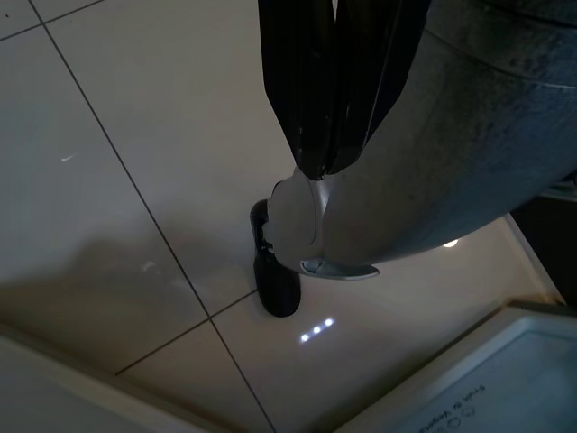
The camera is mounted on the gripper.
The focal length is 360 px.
> Nearer to camera: the surface at (56,63), or the surface at (508,207)?
surface at (508,207)
> Which of the two, the surface at (134,245) or the surface at (403,250), is further from the camera?
surface at (134,245)
> What's the z-distance of the tiled floor located at (118,180) from the camera? In centimetres, please. No need to be exact. Number only.
55
